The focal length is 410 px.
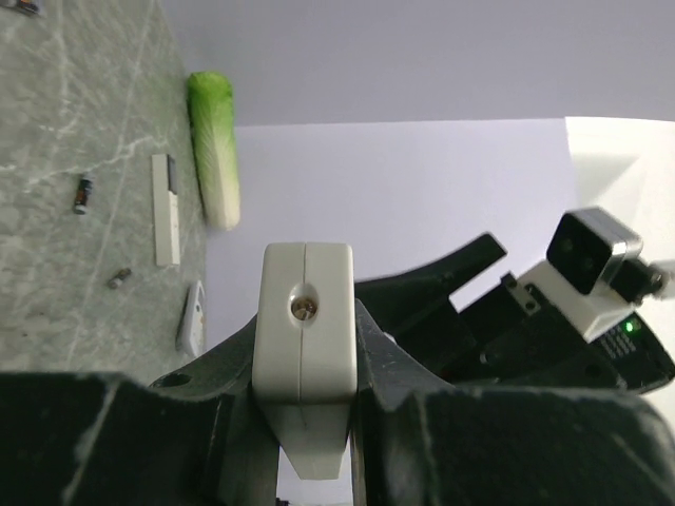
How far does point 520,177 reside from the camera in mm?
991

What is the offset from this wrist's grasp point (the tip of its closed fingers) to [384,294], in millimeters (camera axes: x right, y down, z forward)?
(36, 7, 111)

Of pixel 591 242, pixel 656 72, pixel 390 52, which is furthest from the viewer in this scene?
pixel 656 72

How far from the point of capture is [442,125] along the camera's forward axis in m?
1.004

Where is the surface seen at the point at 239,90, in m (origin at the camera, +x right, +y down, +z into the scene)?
(-0.201, -0.345, 0.857)

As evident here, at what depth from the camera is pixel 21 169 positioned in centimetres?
29.6

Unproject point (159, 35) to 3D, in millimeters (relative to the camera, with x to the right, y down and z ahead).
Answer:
(-270, -338, 626)

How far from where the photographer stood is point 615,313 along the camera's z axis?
24.5 cm

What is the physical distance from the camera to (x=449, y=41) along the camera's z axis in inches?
30.55

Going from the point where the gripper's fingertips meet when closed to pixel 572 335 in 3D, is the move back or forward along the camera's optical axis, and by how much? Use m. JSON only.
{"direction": "forward", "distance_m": 0.085}

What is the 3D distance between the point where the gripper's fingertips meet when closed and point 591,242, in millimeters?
184

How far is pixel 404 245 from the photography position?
924 millimetres

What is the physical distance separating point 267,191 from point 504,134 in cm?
59.5

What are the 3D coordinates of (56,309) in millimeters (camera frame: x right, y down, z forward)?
(-224, 43, 327)

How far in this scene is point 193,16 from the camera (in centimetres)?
67.9

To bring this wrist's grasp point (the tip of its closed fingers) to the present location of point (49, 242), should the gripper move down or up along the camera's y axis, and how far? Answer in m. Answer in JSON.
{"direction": "up", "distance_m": 0.028}

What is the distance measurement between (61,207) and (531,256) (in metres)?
0.914

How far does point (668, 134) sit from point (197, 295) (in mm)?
1274

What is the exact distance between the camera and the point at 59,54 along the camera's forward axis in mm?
354

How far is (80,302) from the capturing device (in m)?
0.365

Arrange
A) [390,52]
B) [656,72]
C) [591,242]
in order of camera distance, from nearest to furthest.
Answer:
[591,242]
[390,52]
[656,72]

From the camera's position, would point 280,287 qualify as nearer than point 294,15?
Yes

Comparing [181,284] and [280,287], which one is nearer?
[280,287]

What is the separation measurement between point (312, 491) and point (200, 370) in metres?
0.830

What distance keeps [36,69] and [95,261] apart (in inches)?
6.67

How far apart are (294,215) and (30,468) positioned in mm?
900
